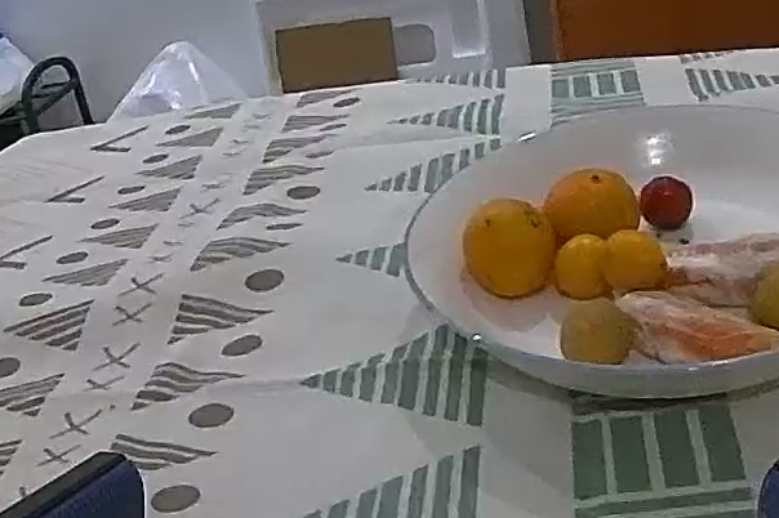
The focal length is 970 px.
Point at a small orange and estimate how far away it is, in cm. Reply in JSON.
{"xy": [507, 239], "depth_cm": 38.4}
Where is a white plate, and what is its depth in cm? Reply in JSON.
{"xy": [765, 169], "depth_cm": 42.5}
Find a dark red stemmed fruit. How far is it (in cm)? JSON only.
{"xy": [664, 199], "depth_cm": 41.6}
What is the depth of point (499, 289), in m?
0.387
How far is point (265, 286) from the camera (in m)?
0.448
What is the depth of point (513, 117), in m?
0.571
